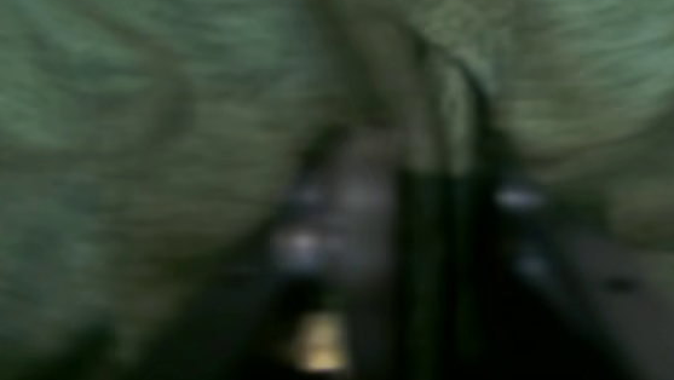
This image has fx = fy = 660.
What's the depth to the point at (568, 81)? About 9.7 cm.
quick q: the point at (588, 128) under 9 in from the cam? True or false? True.
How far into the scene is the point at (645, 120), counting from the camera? 9.5 cm.
